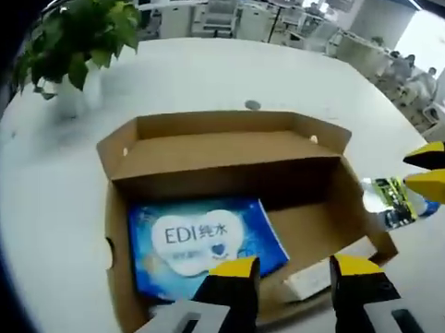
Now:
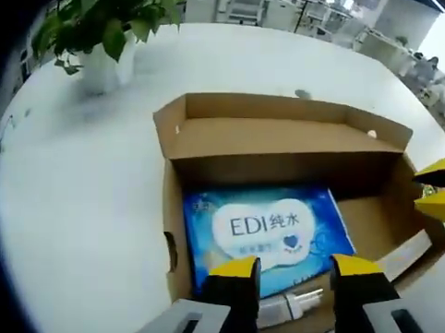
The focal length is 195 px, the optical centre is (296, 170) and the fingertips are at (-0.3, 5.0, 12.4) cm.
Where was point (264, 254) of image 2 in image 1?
[192, 261]
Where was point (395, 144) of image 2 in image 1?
[334, 148]
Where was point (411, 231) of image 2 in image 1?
[355, 238]
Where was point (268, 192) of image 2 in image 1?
[199, 204]
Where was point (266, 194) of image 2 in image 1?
[197, 206]
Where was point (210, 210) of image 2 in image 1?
[150, 222]
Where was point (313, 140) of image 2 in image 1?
[254, 151]
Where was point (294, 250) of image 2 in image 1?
[220, 257]
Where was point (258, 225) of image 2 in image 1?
[188, 234]
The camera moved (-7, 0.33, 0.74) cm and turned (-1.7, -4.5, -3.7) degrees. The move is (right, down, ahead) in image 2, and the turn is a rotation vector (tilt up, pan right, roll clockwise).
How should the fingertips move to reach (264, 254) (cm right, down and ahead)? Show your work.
Match in image 1: (192, 261)
Lens distortion: too large to triangulate
Depth: about 17.2 cm
Right of the camera: about -3.1 cm
Down from the camera: about 8.0 cm
Offset = (right, down, depth) - fingertips = (-3.1, 8.0, 17.2) - (-0.3, 5.0, 12.4) = (-2.8, 3.0, 4.8) cm
Between the fingers? no
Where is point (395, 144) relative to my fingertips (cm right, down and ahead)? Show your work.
Match in image 1: (334, 148)
Lens distortion: too large to triangulate
Depth: about 27.1 cm
Right of the camera: about 15.2 cm
Down from the camera: about -4.1 cm
Offset = (right, down, depth) - fingertips = (15.2, -4.1, 27.1) - (-0.3, 5.0, 12.4) = (15.5, -9.1, 14.7) cm
Between the fingers? no
